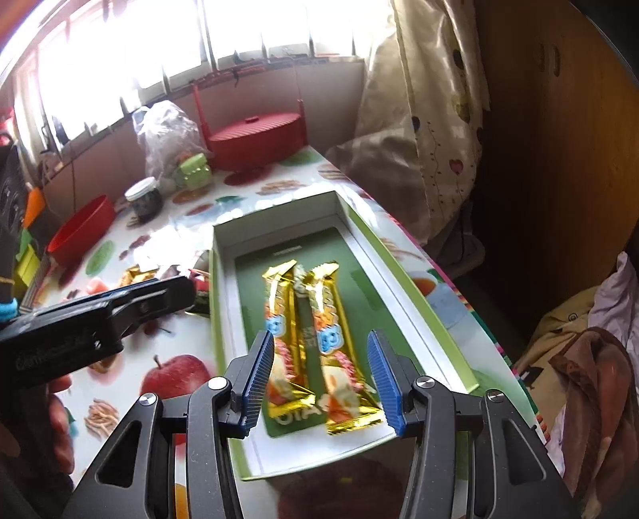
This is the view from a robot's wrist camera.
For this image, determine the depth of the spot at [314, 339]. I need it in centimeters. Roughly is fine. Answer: 19cm
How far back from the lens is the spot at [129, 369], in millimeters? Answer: 178mm
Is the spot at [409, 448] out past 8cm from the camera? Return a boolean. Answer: true
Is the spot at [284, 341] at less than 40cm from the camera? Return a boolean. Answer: true
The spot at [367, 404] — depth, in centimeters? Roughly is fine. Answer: 13cm
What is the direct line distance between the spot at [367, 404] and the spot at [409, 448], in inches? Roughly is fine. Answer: 2in
